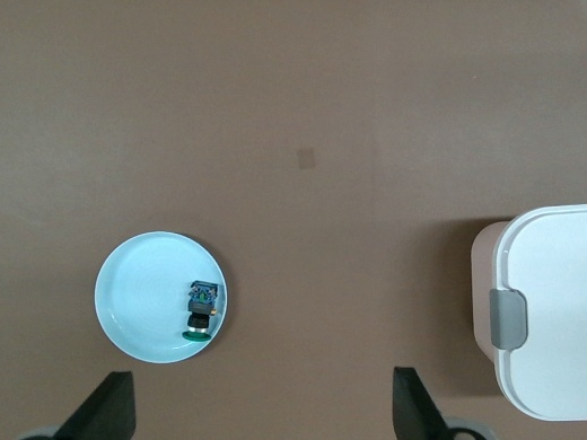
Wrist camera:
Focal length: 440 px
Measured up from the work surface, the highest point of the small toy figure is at 30 millimeters.
